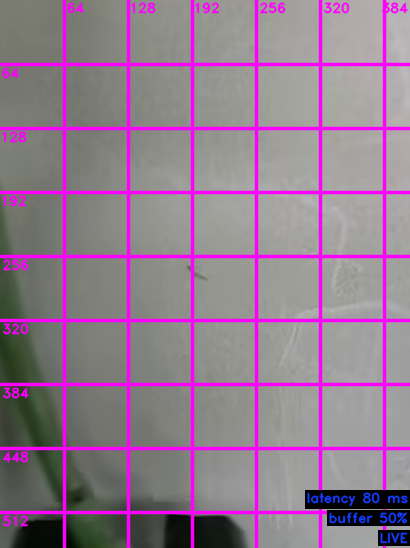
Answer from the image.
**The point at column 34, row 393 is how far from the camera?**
The camera is 9.9 cm from the point at column 34, row 393.

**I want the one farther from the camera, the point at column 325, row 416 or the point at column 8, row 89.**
I'd go with the point at column 325, row 416.

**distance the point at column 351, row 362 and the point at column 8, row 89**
About 5.9 cm.

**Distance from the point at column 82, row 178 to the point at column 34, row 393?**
roughly 3.0 cm

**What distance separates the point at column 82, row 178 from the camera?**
Around 9.0 cm.

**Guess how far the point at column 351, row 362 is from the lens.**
Estimated at 10.5 cm.

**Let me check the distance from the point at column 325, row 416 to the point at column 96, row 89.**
My estimate is 5.5 cm.

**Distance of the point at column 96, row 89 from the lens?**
Looks like 8.7 cm.

